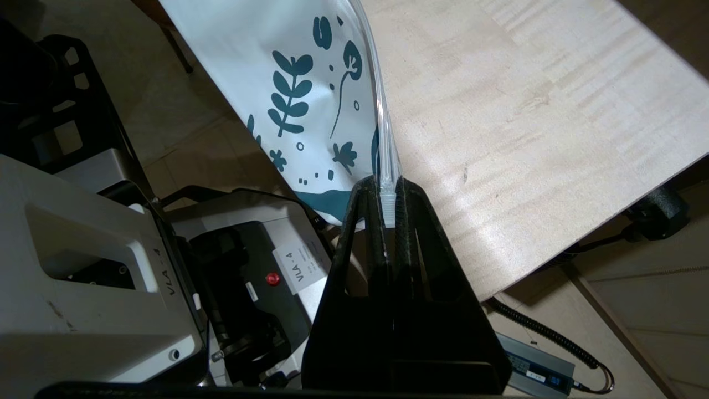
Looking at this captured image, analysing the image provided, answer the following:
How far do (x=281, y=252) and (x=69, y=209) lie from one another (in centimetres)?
47.2

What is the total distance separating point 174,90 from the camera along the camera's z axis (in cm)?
123.3

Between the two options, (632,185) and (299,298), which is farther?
(299,298)

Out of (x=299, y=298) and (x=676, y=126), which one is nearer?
(x=676, y=126)

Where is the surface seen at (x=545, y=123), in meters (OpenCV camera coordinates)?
(0.124, -0.049, 0.233)

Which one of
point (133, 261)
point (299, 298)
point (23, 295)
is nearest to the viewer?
point (23, 295)

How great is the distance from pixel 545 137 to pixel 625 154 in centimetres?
4.9

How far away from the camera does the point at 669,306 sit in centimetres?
67.5

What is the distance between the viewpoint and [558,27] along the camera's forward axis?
0.832 feet

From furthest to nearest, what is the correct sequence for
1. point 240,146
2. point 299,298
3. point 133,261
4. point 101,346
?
point 240,146 → point 299,298 → point 133,261 → point 101,346

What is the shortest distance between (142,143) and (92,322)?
1.10 m

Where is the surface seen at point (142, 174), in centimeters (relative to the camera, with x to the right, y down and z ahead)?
(-30.0, -3.3, 49.4)

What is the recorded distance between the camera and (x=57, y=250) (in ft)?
1.04

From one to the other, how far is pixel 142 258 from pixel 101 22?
143.9cm

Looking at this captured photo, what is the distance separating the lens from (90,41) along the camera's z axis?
133.8cm

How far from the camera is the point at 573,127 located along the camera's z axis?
0.23 m

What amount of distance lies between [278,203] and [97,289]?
511mm

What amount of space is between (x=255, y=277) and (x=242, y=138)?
0.57 metres

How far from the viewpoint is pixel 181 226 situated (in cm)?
79.1

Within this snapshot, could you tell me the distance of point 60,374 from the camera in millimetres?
264

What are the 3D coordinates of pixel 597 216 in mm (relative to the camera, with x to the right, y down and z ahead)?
(145, 11, 213)

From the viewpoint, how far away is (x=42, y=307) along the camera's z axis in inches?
8.67

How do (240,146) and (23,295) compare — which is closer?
(23,295)
